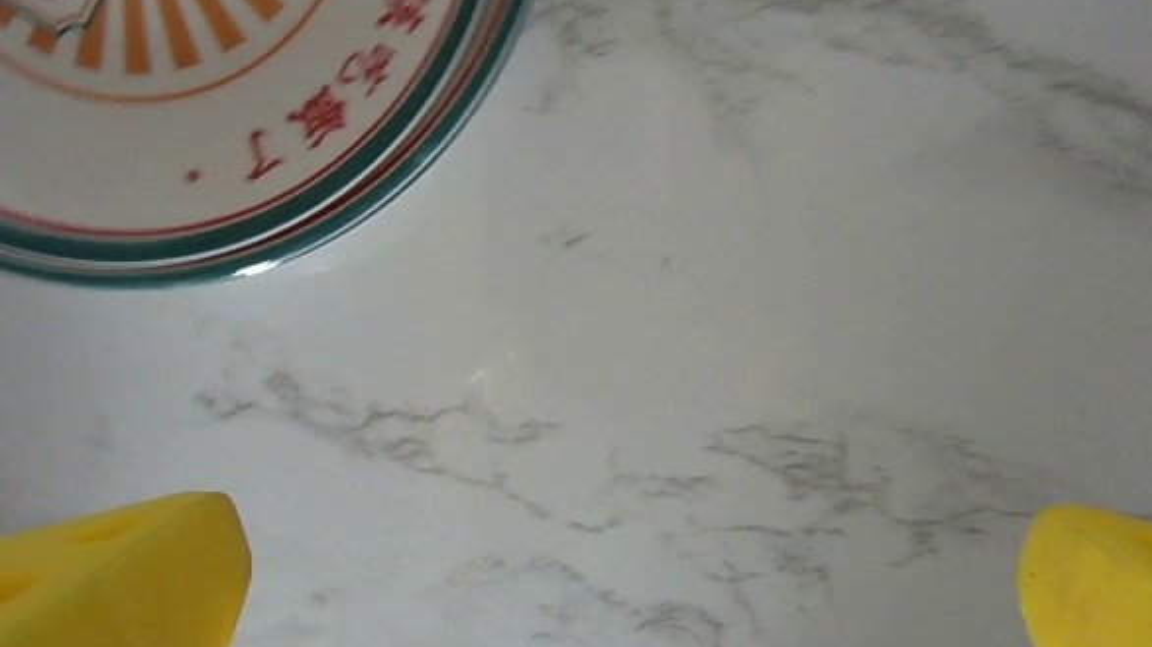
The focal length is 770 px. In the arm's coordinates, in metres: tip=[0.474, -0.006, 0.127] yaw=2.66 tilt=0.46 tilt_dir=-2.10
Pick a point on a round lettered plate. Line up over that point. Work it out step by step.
Round lettered plate: at (238, 10)
Where the gripper would land: (627, 390)
Gap right in the image ≈ -0.095 m
Gap up in the image ≈ 0.094 m
Image right, in the arm's axes = (cos(yaw), sin(yaw)) = (cos(2.66), sin(2.66)) = (-0.886, 0.463)
Image up, in the arm's axes = (-sin(yaw), cos(yaw)) = (-0.463, -0.886)
Move = gap right × image right + gap up × image up = -0.095 × (-0.886, 0.463) + 0.094 × (-0.463, -0.886) = (0.041, -0.127) m
New position = tip + move = (0.474, -0.006) + (0.041, -0.127) = (0.515, -0.133) m
Length of the move = √(0.041² + (-0.127)²) = 0.133 m
Already lined up (within 0.02 m)? 0.133 ≥ 0.02, so no
